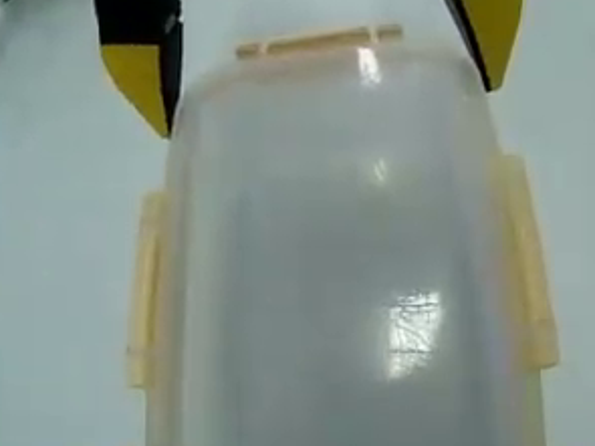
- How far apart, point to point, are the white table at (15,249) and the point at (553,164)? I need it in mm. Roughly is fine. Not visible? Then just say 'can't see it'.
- About 331 millimetres.
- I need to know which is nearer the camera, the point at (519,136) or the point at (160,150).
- The point at (519,136).
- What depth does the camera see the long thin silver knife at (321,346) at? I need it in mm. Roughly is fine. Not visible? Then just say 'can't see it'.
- can't see it
